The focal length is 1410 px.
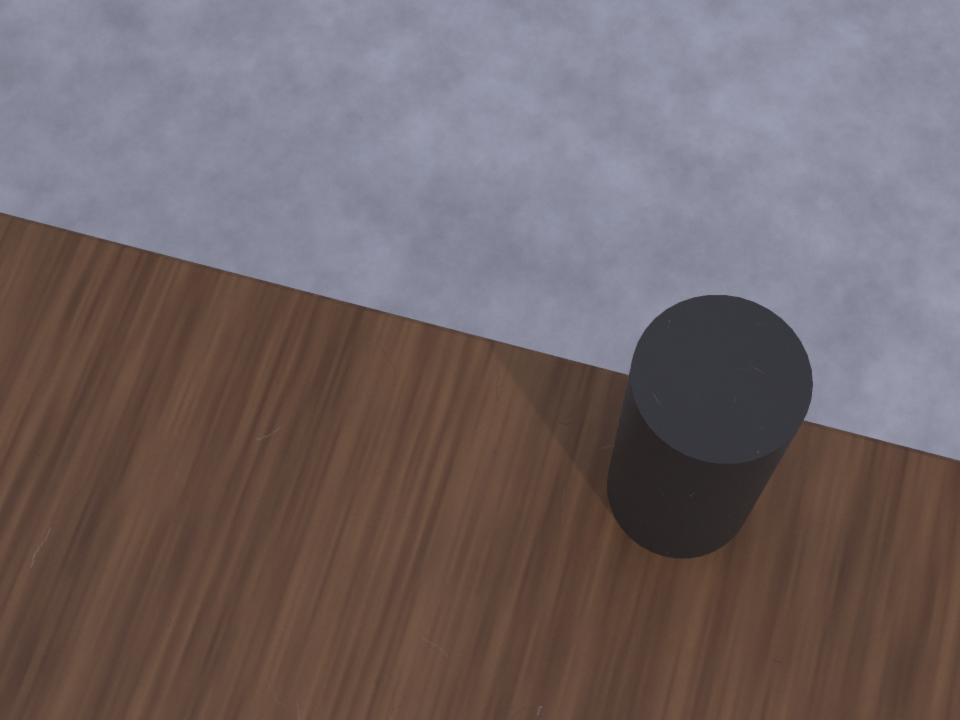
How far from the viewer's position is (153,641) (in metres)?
0.392

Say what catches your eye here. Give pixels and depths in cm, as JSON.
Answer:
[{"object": "cylinder", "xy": [705, 422], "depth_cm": 31.8}]

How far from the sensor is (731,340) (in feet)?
1.069

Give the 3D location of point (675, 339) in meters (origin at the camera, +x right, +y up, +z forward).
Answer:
(0.045, 0.005, 0.326)

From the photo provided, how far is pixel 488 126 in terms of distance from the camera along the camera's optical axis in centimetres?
142.3

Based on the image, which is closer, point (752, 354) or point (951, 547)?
point (752, 354)

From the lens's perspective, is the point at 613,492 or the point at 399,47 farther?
the point at 399,47

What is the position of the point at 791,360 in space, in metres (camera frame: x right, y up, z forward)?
(0.072, 0.000, 0.324)

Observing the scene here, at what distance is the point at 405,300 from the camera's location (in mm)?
1353

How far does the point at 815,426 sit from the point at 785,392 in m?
0.095

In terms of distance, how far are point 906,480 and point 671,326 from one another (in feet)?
0.384

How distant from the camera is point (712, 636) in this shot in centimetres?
38.9

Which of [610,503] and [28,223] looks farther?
[28,223]

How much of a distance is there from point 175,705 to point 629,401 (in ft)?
0.511

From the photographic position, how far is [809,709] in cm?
38.1

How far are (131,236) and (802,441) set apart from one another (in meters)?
1.079

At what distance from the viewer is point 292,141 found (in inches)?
55.95

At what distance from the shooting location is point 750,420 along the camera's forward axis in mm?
318
